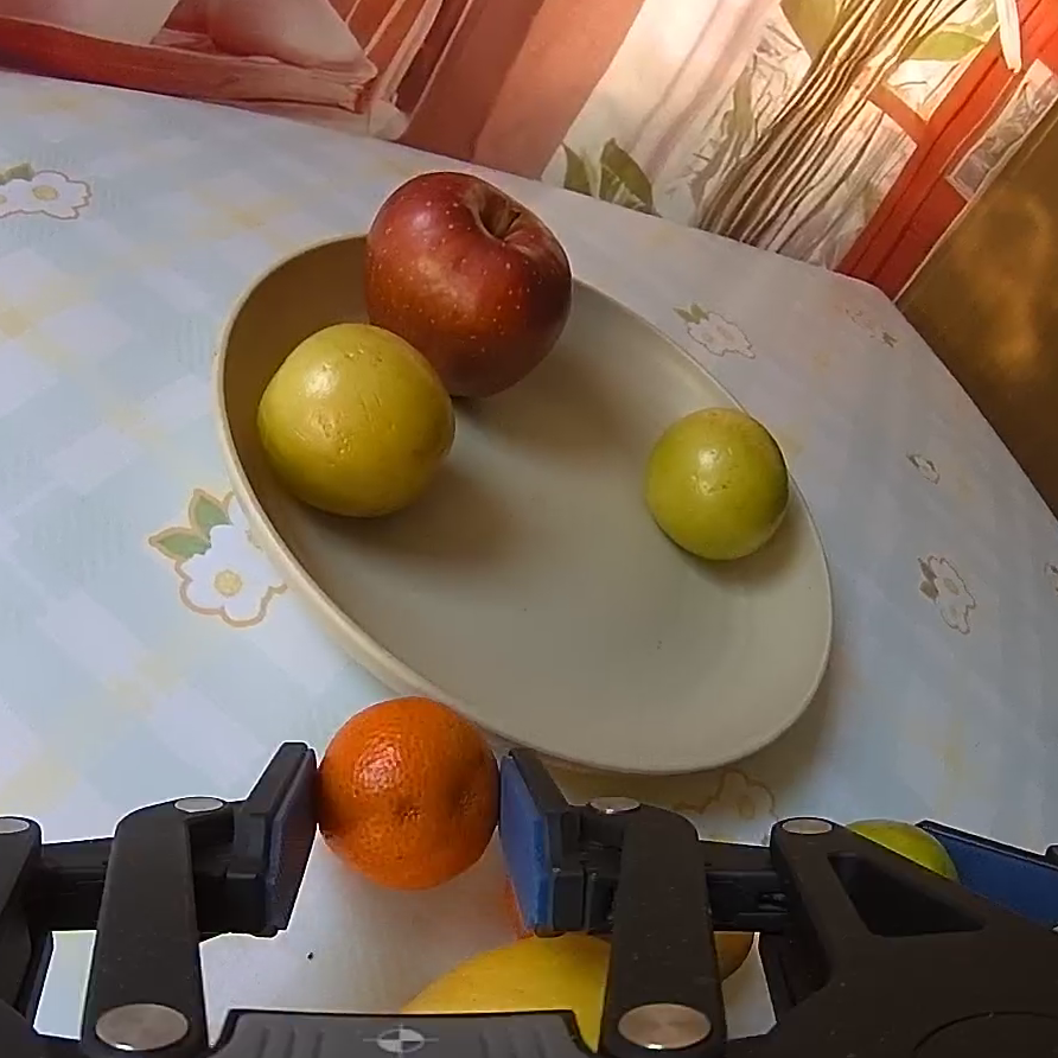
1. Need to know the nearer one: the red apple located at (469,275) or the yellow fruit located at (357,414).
The yellow fruit is closest.
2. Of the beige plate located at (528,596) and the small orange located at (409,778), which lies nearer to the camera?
That would be the small orange.
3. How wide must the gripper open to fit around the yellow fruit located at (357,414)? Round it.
Around 4 centimetres across.
